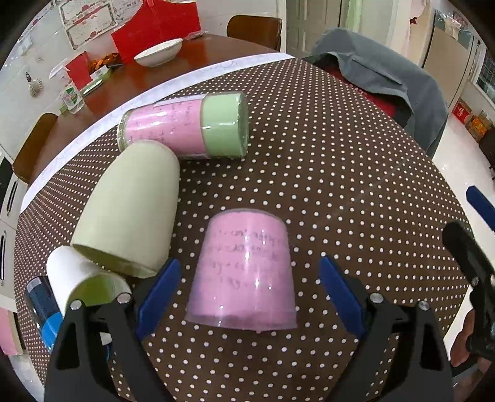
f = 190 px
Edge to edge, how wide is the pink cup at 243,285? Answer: About 5.6 cm.
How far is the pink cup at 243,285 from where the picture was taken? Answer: About 8.9 cm.
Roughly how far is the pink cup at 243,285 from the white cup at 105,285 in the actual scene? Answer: About 12.4 cm.
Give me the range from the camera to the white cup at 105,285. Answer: About 11.7 cm.
